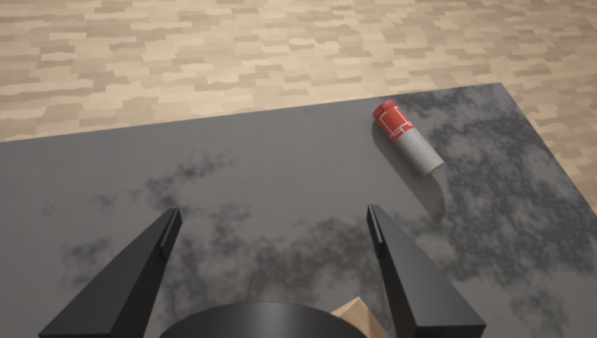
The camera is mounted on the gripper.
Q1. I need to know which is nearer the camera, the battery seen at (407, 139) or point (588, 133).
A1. the battery seen at (407, 139)

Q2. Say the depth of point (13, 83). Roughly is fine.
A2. The camera is 1.2 m from point (13, 83).

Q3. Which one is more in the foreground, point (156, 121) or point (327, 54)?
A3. Point (156, 121), it seems.

